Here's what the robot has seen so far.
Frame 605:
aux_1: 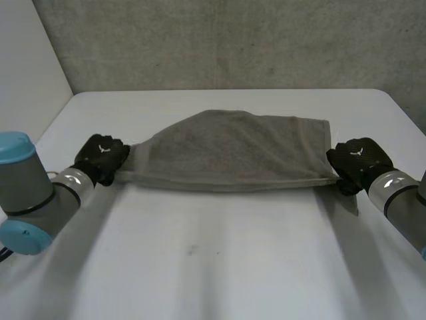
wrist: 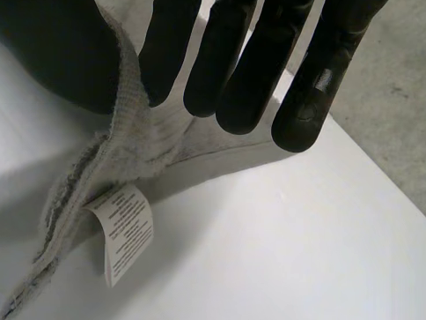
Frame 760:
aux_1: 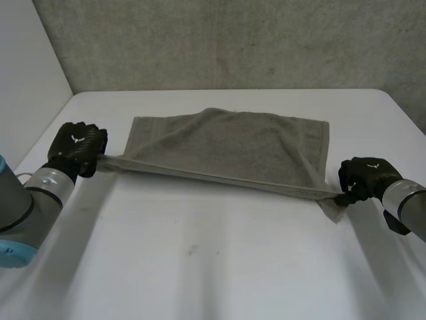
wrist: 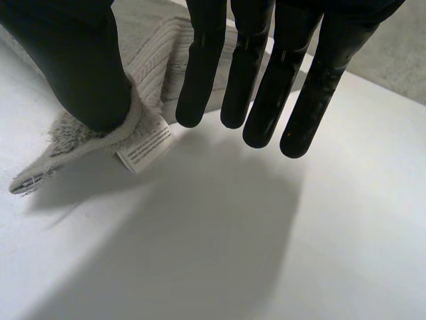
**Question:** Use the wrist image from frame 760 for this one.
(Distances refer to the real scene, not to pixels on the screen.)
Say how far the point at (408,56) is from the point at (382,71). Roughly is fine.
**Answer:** approx. 46 millimeters

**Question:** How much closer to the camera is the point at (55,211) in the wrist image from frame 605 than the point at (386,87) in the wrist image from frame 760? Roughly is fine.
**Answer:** 385 millimeters

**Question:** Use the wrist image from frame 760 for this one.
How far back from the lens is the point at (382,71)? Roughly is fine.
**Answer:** approx. 544 millimeters

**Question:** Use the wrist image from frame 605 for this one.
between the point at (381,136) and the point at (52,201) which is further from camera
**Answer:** the point at (381,136)

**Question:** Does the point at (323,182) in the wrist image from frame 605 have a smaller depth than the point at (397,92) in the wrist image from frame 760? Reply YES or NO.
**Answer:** YES

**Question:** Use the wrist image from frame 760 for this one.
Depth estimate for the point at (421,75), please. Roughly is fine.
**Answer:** approx. 523 millimeters

